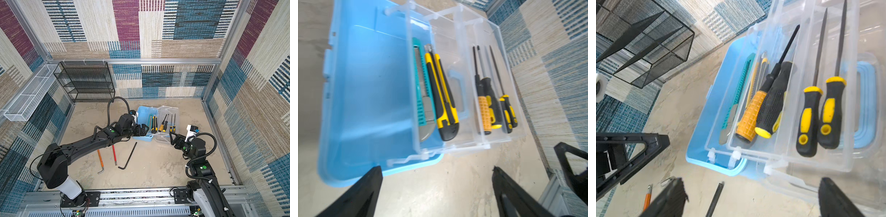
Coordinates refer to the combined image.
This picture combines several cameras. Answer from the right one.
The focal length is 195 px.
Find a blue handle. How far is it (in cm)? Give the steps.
Pixel: (866, 102)
Edges: (864, 148), (868, 62)
Size in pixels = sqrt((868 - 864)**2 + (148 - 62)**2) = 86 px
Physical size ~ 11.9 cm
Depth = focal length * physical size / size in pixels = 195 * 11.9 / 86 = 27.0 cm
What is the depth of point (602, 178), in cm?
18.5
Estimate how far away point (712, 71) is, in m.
0.63
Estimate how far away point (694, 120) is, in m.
0.55
